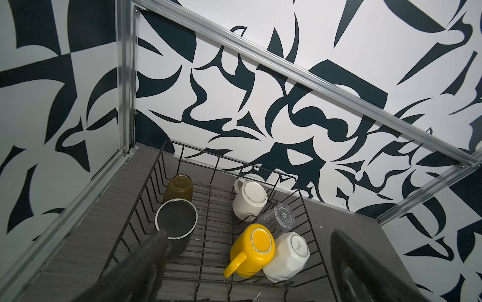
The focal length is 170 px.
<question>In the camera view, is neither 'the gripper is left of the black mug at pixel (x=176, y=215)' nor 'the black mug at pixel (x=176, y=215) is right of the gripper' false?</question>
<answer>No.</answer>
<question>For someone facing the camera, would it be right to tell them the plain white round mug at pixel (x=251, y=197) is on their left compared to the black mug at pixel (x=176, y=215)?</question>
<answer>Yes.</answer>
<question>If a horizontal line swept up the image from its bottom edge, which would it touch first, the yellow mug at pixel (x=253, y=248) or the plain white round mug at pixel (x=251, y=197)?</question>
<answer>The yellow mug.</answer>
